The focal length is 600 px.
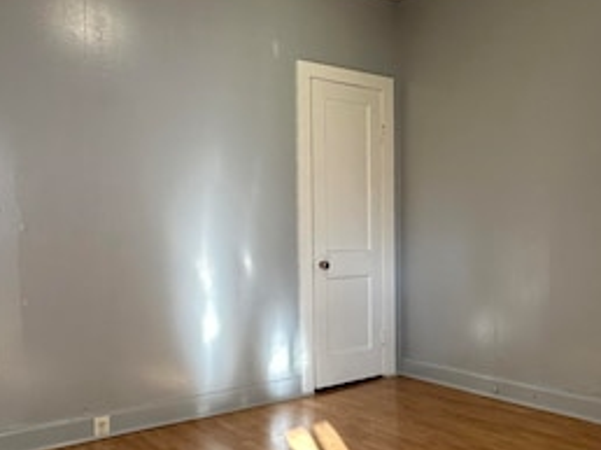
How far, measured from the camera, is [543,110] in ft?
11.4

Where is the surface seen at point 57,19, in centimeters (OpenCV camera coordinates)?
(-121, -101, 316)

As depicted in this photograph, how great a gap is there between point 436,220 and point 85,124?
2.34 meters

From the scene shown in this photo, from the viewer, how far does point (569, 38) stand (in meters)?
3.36

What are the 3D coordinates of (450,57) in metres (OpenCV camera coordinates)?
(1.03, -1.11, 4.10)

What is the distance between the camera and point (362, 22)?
4.36 meters

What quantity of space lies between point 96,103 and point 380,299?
233cm

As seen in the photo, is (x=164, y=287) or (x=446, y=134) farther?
(x=446, y=134)

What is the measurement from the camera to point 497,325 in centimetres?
372

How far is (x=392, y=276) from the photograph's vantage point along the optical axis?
14.5ft

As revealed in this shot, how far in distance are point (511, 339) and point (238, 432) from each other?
1749 millimetres

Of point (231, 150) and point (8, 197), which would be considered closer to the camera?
point (8, 197)

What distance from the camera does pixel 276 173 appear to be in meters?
3.87

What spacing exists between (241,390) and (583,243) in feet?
7.16

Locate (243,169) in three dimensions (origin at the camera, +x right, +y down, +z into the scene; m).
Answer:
(-0.33, -0.33, 3.74)

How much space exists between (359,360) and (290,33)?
7.46 ft

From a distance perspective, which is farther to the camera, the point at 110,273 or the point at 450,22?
the point at 450,22

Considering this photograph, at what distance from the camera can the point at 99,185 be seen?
325 cm

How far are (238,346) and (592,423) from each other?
2075mm

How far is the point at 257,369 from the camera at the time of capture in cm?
375

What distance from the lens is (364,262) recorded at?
430 centimetres
